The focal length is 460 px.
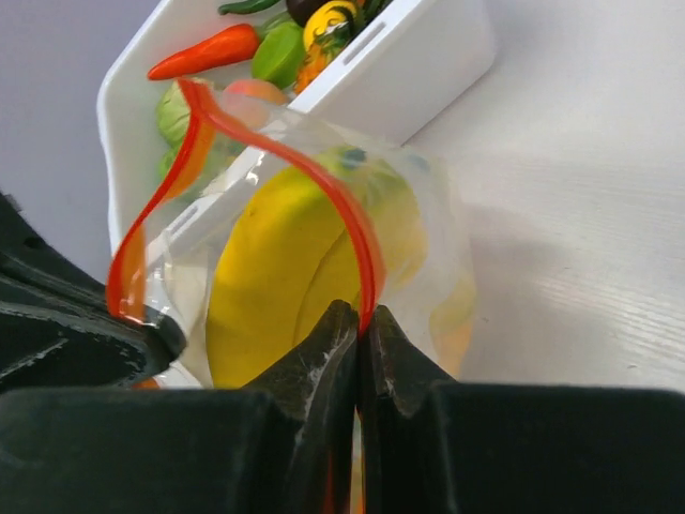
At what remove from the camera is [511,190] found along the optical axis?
38.0 centimetres

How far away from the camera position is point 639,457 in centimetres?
3.0

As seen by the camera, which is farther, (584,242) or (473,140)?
(473,140)

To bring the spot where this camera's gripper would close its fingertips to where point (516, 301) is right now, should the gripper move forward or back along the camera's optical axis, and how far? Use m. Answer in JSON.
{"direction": "forward", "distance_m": 0.207}

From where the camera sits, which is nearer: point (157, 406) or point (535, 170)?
point (157, 406)

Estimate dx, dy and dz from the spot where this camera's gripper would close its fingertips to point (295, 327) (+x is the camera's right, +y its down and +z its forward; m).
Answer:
(-0.021, 0.006, 0.006)

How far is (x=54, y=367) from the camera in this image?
0.552 ft

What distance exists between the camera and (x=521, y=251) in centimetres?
36.2

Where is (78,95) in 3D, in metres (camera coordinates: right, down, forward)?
(-0.340, -0.208, 0.608)

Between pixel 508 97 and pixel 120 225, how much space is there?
39.6 cm

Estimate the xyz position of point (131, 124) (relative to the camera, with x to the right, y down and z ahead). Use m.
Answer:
(-0.259, -0.162, 0.577)

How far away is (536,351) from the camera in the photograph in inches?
13.32

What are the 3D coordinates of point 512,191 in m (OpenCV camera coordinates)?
(0.142, -0.055, 0.379)

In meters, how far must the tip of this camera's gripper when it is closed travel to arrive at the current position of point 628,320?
0.249

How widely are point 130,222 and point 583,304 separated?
0.433 metres

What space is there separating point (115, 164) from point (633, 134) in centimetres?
51.0

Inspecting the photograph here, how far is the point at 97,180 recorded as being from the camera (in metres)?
0.644

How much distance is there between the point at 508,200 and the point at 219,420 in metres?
0.377

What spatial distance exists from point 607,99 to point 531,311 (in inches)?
6.95

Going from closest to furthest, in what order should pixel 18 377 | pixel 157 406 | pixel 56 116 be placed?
1. pixel 157 406
2. pixel 18 377
3. pixel 56 116

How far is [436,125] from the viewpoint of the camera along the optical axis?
17.33 inches

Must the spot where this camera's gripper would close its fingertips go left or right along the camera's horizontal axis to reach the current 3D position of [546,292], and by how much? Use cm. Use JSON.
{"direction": "right", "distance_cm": 15.0}

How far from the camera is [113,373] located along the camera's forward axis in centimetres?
16.1

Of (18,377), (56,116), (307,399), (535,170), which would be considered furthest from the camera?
(56,116)

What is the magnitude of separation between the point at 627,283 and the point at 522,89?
7.47 inches

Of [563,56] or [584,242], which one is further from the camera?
[563,56]

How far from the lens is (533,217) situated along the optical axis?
0.363 meters
